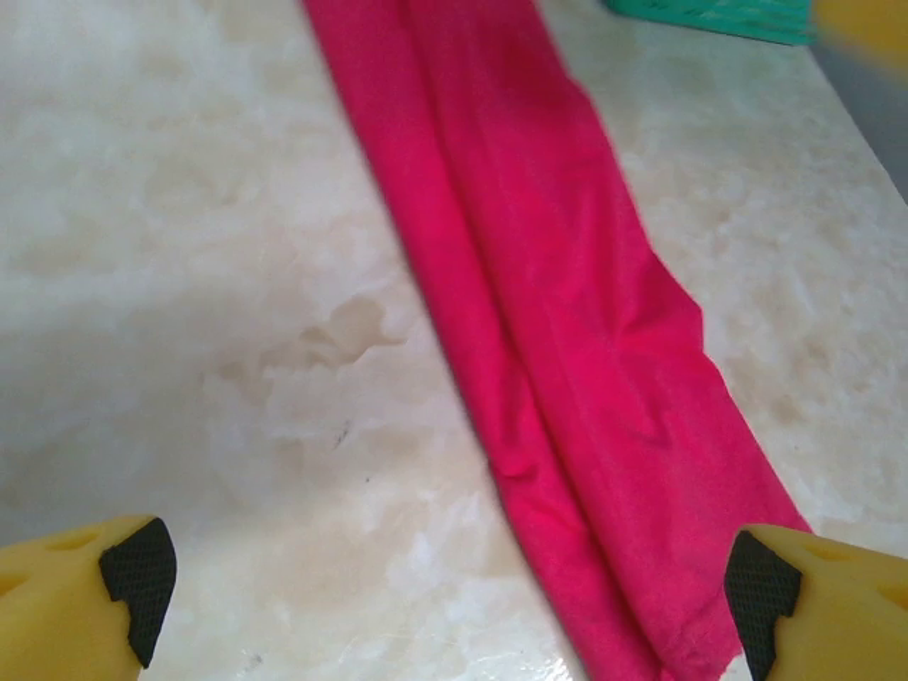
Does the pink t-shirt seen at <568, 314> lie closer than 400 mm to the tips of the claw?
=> Yep.
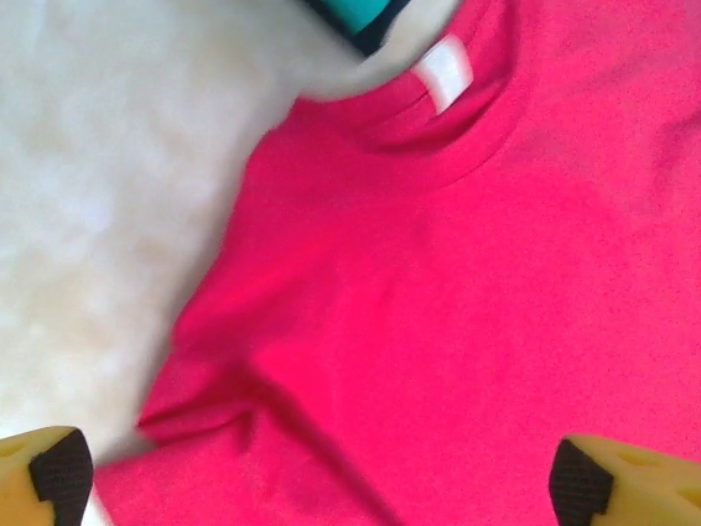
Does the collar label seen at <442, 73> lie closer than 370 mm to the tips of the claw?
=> Yep.
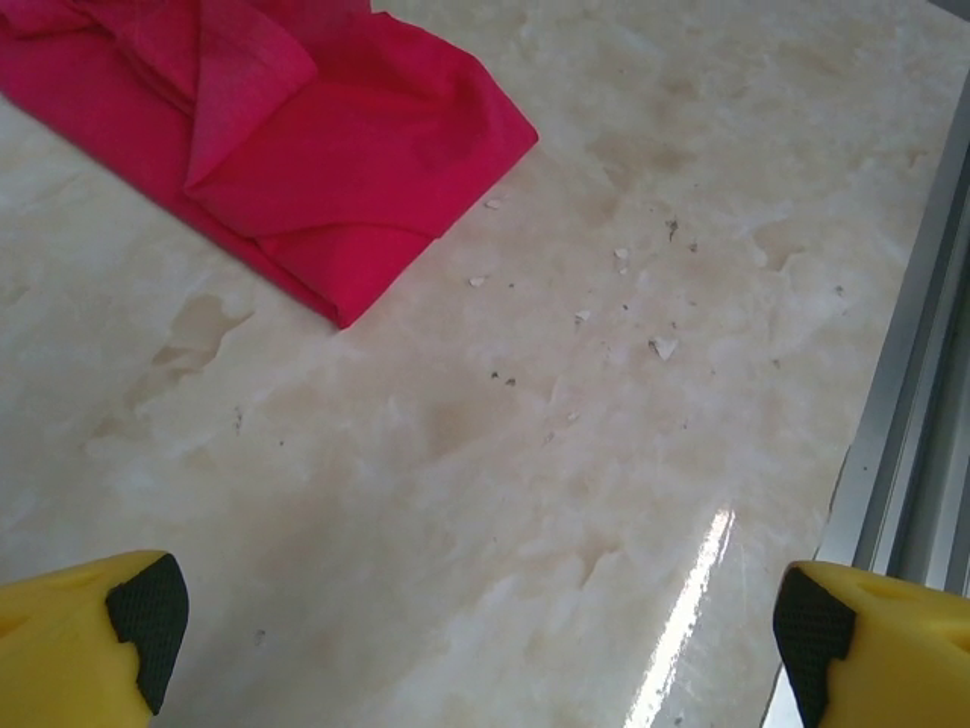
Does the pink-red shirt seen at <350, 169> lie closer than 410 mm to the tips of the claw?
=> Yep.
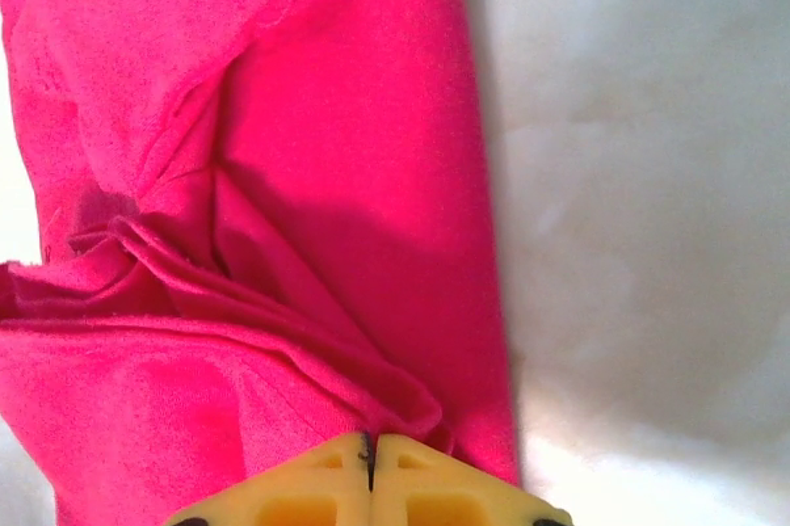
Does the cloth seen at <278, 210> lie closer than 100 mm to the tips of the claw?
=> Yep.
